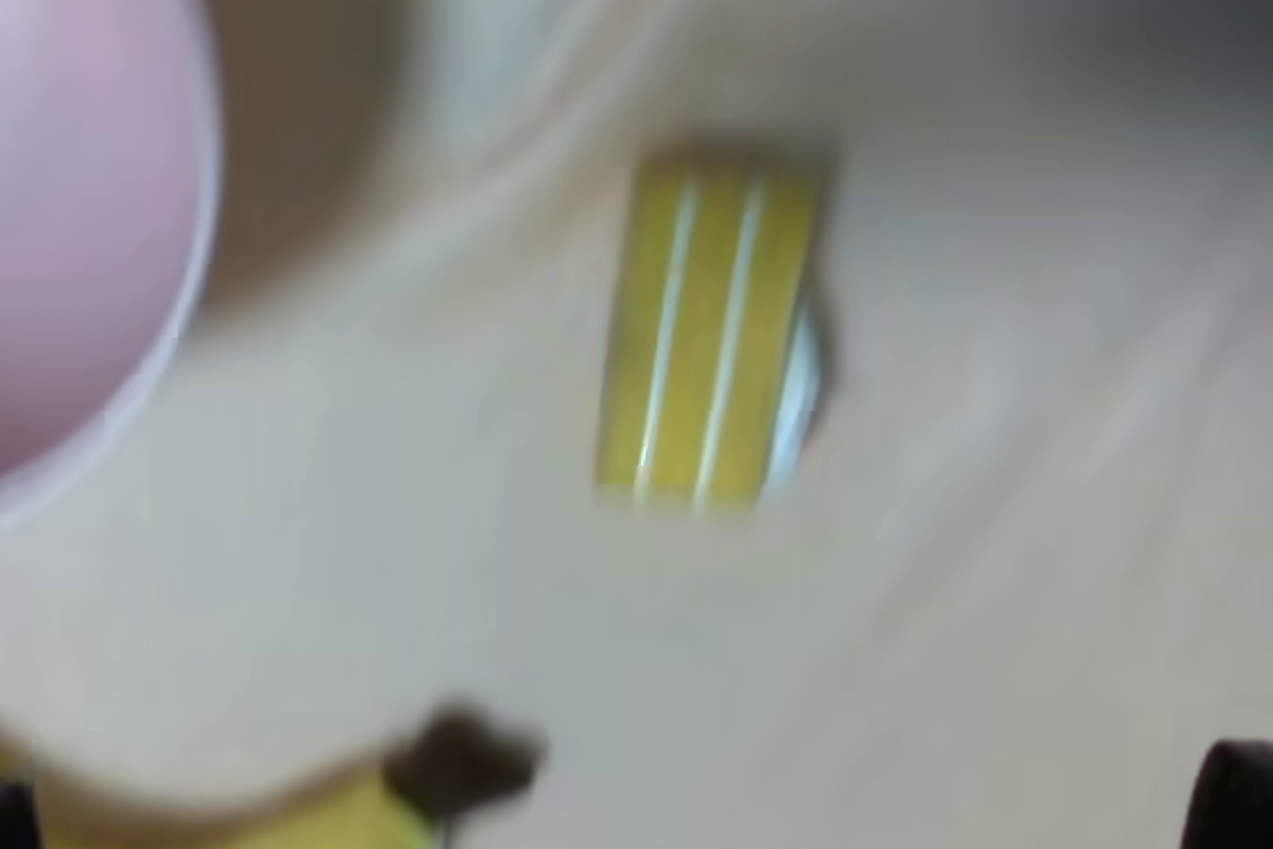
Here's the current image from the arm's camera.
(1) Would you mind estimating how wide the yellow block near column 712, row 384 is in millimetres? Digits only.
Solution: 40
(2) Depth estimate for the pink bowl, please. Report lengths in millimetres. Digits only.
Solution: 264
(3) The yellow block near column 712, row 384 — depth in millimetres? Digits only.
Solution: 258
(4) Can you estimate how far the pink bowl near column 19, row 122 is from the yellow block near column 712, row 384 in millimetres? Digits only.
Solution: 140
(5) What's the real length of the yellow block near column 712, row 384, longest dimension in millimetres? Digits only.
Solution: 69
